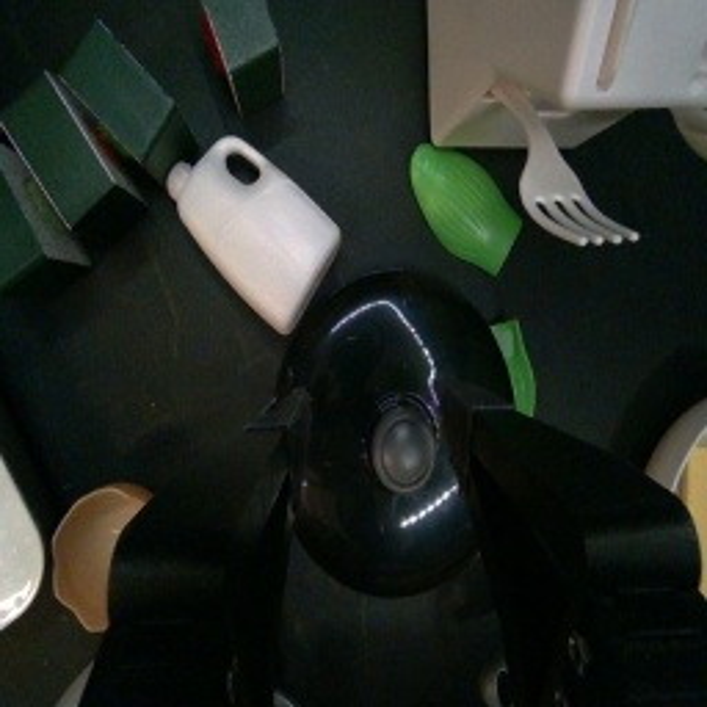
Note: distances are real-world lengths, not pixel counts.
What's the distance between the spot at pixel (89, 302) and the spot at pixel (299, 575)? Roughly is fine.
Approx. 13cm.
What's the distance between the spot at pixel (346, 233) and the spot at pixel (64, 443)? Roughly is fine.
Approx. 14cm.
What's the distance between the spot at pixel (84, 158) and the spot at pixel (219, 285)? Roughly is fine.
Approx. 6cm.
